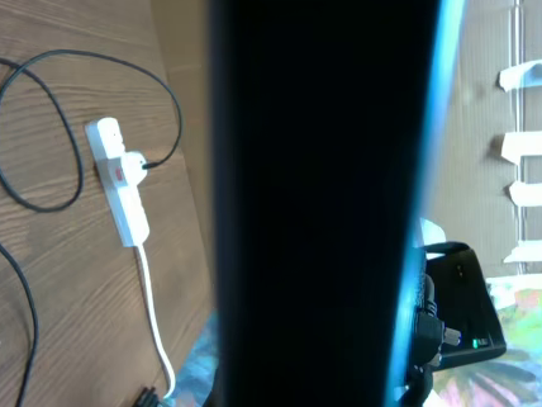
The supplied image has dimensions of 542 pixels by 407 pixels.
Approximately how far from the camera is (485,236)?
92.1cm

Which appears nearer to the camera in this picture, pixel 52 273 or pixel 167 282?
pixel 52 273

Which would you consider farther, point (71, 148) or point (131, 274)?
point (131, 274)

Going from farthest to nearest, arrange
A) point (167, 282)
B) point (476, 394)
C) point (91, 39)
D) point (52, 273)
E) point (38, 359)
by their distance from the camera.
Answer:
point (476, 394) > point (167, 282) > point (91, 39) > point (52, 273) > point (38, 359)

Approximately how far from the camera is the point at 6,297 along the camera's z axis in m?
0.435

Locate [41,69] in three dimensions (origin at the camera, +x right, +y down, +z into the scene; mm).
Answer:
(-300, -175, 540)

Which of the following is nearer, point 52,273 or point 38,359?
point 38,359

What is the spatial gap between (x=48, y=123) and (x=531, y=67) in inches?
34.30

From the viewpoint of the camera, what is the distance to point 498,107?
2.775 ft

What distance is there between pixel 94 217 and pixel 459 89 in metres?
0.743

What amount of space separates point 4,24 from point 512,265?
1.033m

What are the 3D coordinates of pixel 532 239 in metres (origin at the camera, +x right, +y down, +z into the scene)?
(0.582, 0.079, 0.903)

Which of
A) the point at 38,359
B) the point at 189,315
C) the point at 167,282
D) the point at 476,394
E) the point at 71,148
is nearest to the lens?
the point at 38,359

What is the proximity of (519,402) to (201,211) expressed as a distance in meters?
0.932

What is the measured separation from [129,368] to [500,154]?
2.721ft

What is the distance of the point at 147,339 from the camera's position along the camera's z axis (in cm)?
70.3

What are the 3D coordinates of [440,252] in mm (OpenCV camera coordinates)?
(93, 27, 225)

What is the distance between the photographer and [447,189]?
2.996 feet

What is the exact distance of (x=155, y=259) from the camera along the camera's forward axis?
767mm

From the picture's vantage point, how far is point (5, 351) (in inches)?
16.66

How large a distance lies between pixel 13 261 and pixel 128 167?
221 mm

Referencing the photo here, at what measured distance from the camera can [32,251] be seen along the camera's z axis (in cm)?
47.9

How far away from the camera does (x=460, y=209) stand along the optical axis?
918mm
